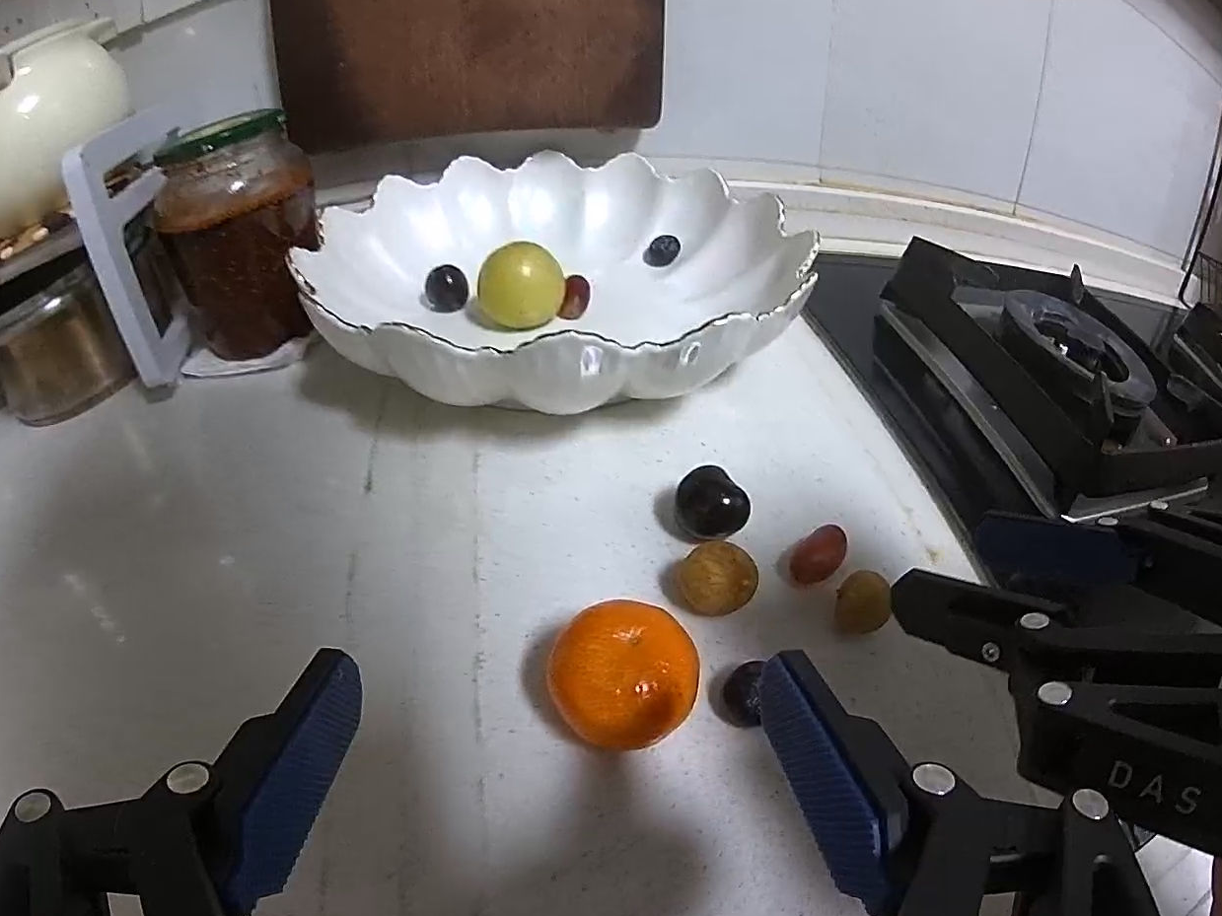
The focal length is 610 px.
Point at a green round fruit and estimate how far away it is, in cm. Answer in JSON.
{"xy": [519, 280], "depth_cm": 30.5}
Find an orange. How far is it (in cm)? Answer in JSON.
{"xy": [623, 668], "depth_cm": 15.9}
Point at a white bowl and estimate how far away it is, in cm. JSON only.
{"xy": [754, 289], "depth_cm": 32.0}
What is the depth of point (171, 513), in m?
0.252
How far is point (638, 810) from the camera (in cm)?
16.2
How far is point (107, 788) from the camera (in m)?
0.156
